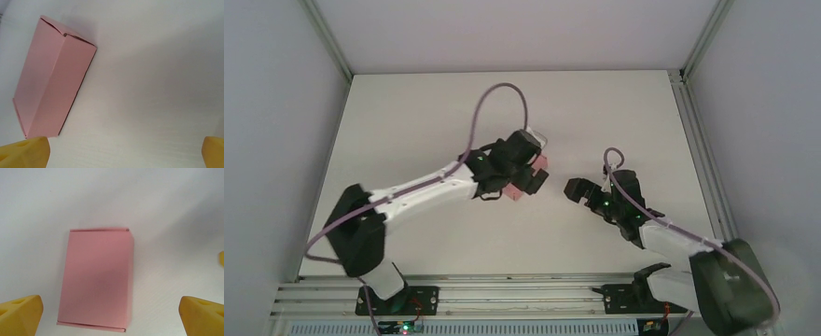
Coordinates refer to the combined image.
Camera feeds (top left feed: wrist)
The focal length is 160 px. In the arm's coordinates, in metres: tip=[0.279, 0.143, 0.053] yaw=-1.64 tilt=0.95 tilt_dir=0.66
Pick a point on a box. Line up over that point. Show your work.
Box: at (53, 84)
Going straight down, the gripper lands at: (161, 136)
Gap right in the picture: about -0.119 m
Gap up in the picture: about 0.053 m
Picture right, in the arm's axes = (cos(yaw), sin(yaw)) = (cos(-1.64), sin(-1.64)) = (-0.069, -0.998)
Picture up, in the arm's axes = (-sin(yaw), cos(yaw)) = (0.998, -0.069)
Move = gap right * picture right + gap up * picture up = -0.119 * (-0.069, -0.998) + 0.053 * (0.998, -0.069) = (0.061, 0.115) m
Target = tip + move = (0.279, 0.143) + (0.061, 0.115) = (0.340, 0.258) m
Length of the move = sqrt(0.061^2 + 0.115^2) = 0.130 m
Lined up before moving (within 0.02 m)? 0.130 >= 0.02, so no
